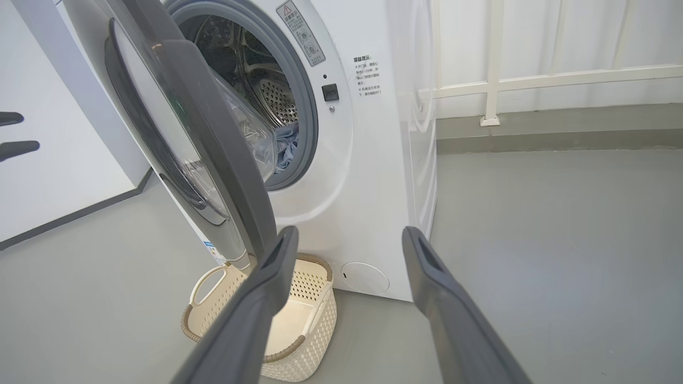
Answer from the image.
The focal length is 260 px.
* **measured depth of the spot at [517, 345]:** 43.5 centimeters.
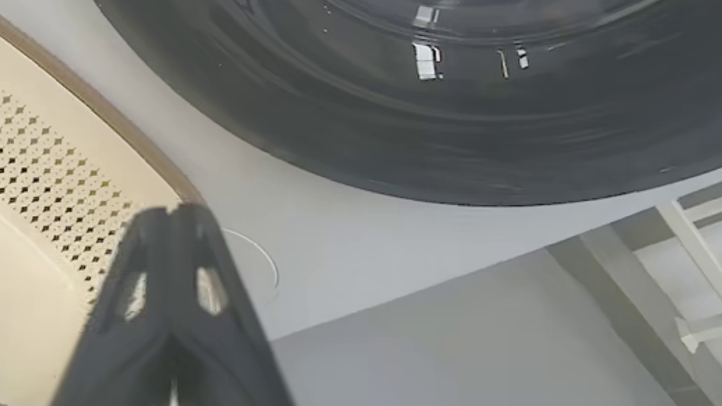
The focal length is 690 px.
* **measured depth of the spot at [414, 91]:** 39.3 centimeters.
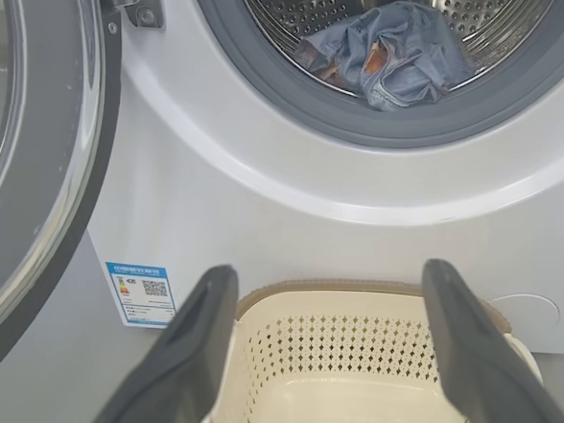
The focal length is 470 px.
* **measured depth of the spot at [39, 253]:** 22.2 centimeters.
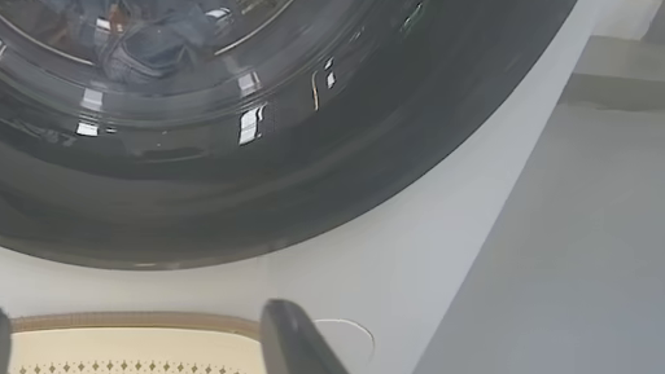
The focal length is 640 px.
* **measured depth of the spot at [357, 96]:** 38.9 centimeters.
